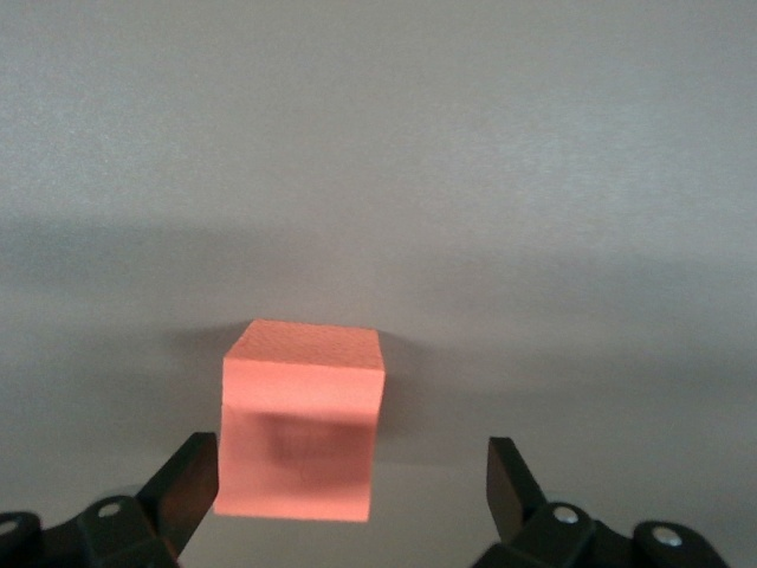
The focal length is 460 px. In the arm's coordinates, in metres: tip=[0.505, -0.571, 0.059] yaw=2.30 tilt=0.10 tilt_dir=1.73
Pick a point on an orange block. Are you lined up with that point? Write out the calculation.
Orange block: pixel (303, 383)
Going straight down, the gripper lands at: (353, 457)
Gap right in the image ≈ -0.017 m
Gap up in the image ≈ 0.030 m
Image right, in the arm's axes = (cos(yaw), sin(yaw)) = (cos(2.30), sin(2.30)) = (-0.666, 0.746)
Image up, in the arm's axes = (-sin(yaw), cos(yaw)) = (-0.746, -0.666)
Move = gap right × image right + gap up × image up = -0.017 × (-0.666, 0.746) + 0.030 × (-0.746, -0.666) = (-0.011, -0.033) m
Goal = tip + move = (0.505, -0.571) + (-0.011, -0.033) = (0.494, -0.604) m
Length of the move = √((-0.011)² + (-0.033)²) = 0.035 m
Lined up (within 0.02 m)? 0.035 ≥ 0.02, so no
